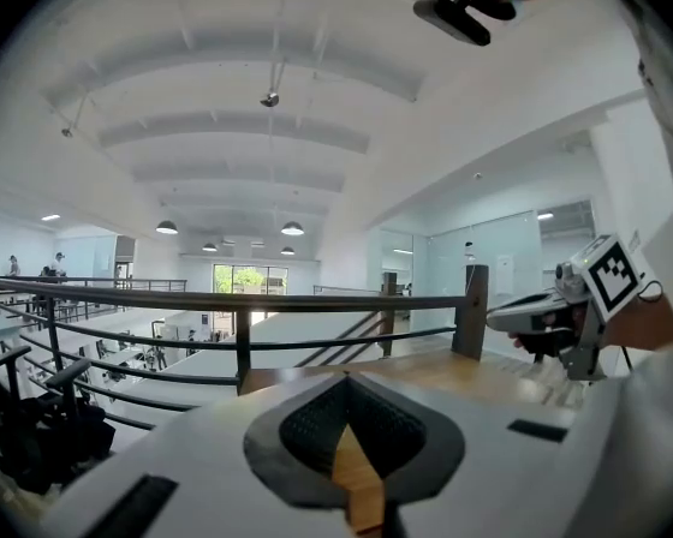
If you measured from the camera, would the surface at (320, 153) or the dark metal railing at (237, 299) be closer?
dark metal railing at (237, 299)

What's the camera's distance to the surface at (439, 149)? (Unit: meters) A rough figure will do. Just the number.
1.6

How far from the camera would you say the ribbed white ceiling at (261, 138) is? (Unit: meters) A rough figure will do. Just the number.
3.2

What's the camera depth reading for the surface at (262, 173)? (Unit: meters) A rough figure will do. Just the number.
4.4

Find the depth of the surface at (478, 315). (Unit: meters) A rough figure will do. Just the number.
1.3

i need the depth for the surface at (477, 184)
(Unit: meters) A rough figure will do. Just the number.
2.9

